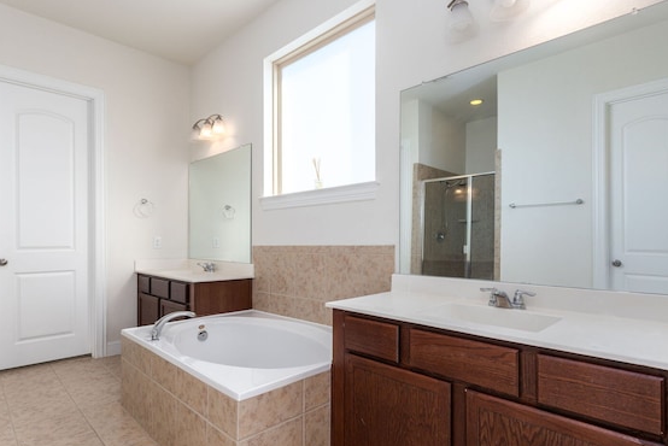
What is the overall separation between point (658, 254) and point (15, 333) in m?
4.03

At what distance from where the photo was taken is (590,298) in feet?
4.63

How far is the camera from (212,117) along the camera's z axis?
3382 millimetres

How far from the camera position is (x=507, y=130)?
1.70 metres

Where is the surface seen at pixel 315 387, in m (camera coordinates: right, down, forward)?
(-0.08, 0.72, 1.60)

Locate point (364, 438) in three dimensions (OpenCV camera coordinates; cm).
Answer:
(13, 88, 150)

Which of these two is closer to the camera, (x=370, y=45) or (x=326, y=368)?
(x=326, y=368)

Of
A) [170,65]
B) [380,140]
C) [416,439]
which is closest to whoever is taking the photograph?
[416,439]

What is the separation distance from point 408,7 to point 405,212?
3.61ft

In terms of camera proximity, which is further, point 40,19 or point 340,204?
point 40,19

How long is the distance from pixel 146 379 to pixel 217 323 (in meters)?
0.60

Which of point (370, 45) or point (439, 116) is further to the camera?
point (370, 45)

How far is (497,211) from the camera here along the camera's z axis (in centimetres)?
171

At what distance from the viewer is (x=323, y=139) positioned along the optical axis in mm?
2699

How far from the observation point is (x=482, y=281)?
171 centimetres

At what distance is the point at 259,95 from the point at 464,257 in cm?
207

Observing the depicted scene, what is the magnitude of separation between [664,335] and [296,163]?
2360 millimetres

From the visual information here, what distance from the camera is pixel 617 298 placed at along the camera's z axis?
4.43 feet

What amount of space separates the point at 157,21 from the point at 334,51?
1545 mm

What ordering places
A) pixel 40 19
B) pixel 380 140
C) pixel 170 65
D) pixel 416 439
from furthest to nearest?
pixel 170 65 > pixel 40 19 > pixel 380 140 > pixel 416 439

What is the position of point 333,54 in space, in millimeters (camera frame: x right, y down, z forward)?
(-4, -1166, 2640)

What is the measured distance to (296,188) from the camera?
2.90 metres

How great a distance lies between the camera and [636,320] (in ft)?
4.25
